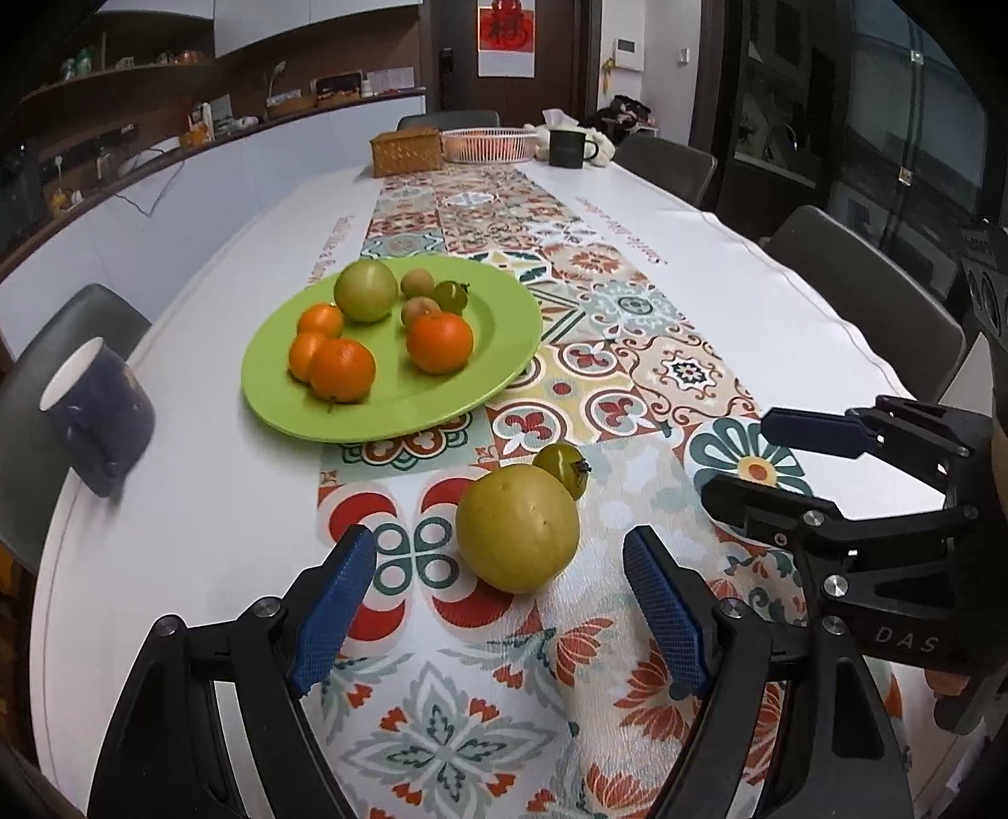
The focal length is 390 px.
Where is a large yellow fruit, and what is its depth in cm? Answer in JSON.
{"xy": [518, 530], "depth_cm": 13.4}
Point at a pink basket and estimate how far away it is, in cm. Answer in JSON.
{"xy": [487, 145], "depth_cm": 73.5}
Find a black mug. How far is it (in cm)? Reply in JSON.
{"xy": [567, 148], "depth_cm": 71.4}
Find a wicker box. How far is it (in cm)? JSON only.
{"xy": [406, 150], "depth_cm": 67.9}
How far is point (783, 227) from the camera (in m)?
0.437
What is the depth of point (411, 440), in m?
0.213
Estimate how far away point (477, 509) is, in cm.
13.8
